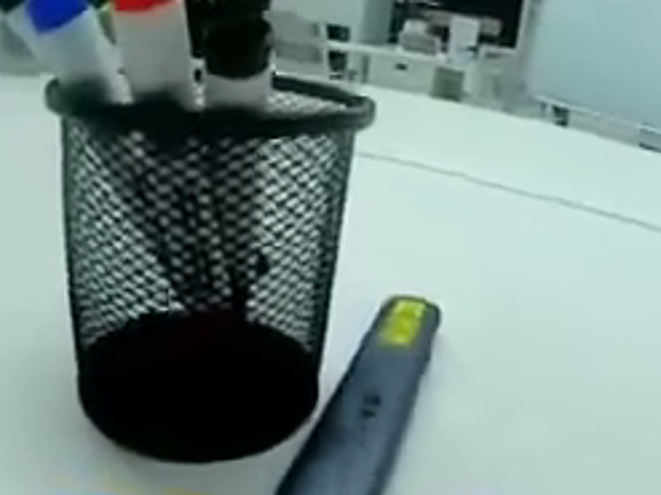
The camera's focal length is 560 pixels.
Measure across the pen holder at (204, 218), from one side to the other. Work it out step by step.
Real span ≈ 6.9 cm
Edges: (66, 274), (331, 268)
Span in the image = √((331 − 66)² + (274 − 268)²) = 265 px
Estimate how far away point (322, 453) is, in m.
0.14
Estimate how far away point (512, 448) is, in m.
0.17
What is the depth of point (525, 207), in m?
0.43
